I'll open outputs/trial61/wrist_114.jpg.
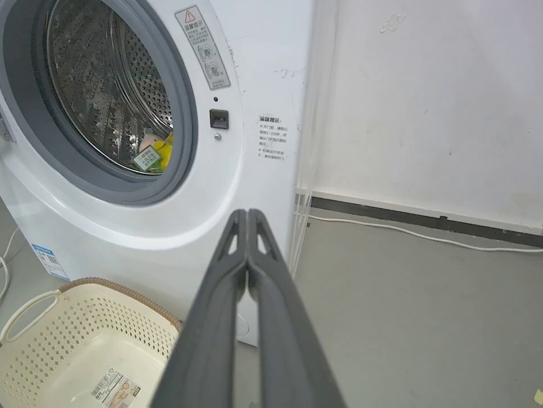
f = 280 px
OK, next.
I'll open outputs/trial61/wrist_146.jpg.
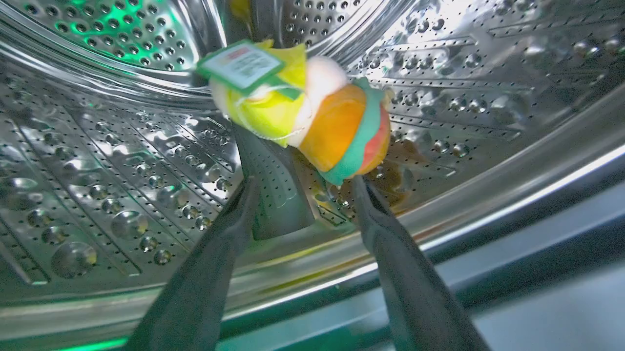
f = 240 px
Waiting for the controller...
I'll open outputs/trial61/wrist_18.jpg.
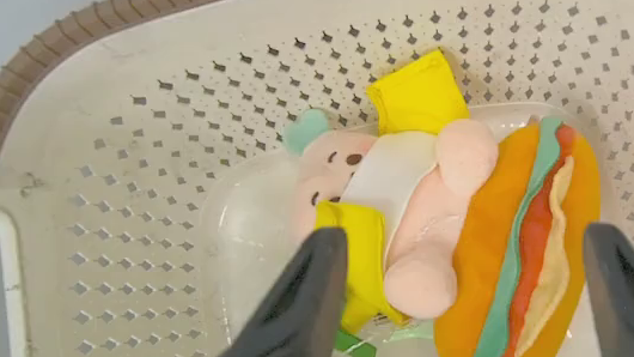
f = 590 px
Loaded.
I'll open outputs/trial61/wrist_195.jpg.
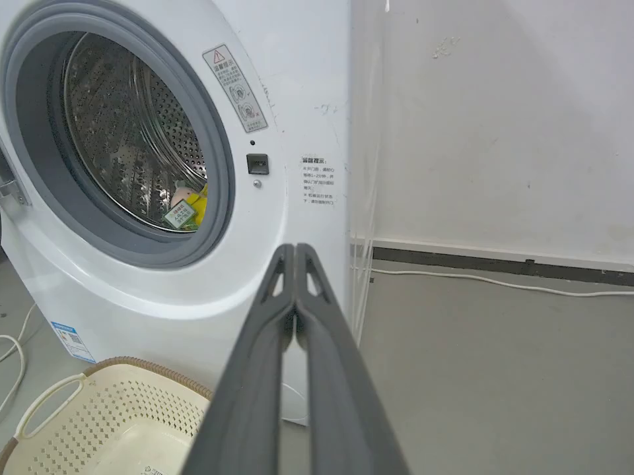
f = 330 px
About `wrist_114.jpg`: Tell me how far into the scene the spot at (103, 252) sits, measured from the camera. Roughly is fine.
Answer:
Around 513 millimetres.
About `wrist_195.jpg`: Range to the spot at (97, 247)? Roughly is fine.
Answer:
Around 467 millimetres.
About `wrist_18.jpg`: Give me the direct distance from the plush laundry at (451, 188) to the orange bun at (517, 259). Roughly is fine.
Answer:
Around 48 millimetres.
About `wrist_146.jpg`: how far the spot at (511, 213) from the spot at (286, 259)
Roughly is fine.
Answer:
Around 112 millimetres.
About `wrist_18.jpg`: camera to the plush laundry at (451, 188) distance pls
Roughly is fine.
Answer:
Around 277 millimetres.
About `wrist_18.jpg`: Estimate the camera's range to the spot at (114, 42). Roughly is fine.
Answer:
Around 261 millimetres.
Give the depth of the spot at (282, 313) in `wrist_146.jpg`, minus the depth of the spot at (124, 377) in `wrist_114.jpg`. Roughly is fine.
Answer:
-388 millimetres.
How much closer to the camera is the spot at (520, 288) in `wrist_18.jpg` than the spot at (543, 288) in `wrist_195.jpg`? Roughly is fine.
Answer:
581 millimetres.
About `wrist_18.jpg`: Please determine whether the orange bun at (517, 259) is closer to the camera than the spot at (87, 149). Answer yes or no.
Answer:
Yes.
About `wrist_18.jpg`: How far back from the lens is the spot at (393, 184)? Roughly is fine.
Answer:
Around 288 millimetres.
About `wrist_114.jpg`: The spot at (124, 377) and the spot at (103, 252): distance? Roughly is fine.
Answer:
Around 247 millimetres.
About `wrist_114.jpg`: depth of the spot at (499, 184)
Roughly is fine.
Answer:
Around 787 millimetres.
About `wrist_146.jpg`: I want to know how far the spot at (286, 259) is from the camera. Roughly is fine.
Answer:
Around 133 millimetres.
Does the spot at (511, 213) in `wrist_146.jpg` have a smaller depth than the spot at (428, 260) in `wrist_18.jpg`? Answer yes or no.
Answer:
Yes.
